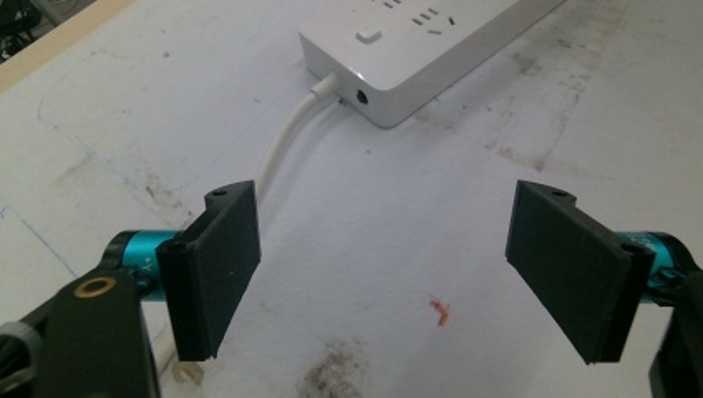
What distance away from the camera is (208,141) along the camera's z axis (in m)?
0.226

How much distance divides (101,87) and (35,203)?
0.100 meters

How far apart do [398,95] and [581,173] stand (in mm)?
101

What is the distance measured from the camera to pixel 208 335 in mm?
76

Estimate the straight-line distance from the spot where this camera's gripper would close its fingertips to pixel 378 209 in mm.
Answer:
72

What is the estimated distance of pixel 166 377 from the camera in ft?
0.515

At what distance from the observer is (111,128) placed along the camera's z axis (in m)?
0.245

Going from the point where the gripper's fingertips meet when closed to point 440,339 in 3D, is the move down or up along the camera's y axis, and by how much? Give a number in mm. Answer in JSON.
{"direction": "down", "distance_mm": 52}

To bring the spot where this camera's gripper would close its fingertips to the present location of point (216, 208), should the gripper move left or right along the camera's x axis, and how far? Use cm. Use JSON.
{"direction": "left", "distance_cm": 4.3}

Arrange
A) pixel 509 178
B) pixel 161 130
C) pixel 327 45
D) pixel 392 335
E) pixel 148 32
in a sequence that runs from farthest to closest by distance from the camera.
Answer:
1. pixel 148 32
2. pixel 161 130
3. pixel 327 45
4. pixel 509 178
5. pixel 392 335

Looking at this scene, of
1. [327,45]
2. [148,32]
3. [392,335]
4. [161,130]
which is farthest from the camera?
[148,32]

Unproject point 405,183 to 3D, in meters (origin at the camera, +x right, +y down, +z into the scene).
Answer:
(0.028, -0.008, 0.191)

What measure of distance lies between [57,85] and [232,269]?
295mm

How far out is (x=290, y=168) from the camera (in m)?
0.206

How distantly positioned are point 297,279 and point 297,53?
0.166m

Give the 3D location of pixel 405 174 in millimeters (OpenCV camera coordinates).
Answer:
(29, -13, 194)

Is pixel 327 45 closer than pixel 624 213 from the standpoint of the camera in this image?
No

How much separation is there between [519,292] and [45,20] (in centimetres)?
223.7

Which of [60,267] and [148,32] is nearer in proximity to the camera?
[60,267]

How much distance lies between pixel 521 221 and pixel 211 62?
0.247 metres

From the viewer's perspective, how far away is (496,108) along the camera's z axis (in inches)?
8.20

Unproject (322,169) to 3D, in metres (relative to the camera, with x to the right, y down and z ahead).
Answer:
(-0.016, -0.016, 0.203)

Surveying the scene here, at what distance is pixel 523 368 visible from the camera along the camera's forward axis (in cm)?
14.2

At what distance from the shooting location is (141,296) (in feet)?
0.252

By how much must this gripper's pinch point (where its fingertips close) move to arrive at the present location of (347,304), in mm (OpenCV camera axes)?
(-12, 40, 50)

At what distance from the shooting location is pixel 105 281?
6.8cm

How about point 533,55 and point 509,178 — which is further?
point 533,55
